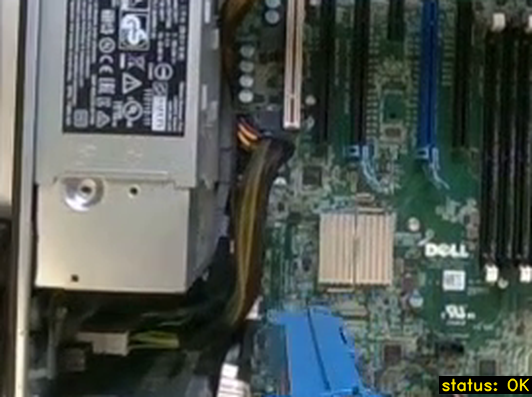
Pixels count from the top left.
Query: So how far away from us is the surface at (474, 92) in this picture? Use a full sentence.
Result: From where the picture was taken, the surface at (474, 92) is about 18.3 inches away.
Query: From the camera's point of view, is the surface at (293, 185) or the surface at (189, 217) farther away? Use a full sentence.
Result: Checking the surface at (189, 217) against the surface at (293, 185), the farther from the camera turns out to be the surface at (293, 185).
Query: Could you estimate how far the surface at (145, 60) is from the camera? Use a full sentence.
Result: Seen from the camera, the surface at (145, 60) lies at a depth of 12.4 inches.
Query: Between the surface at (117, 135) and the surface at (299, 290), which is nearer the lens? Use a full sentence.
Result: In the comparison between the surface at (299, 290) and the surface at (117, 135), the closer to the camera is the surface at (117, 135).
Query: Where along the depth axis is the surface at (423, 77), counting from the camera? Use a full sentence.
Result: The distance between the lens and the surface at (423, 77) is 18.1 inches.
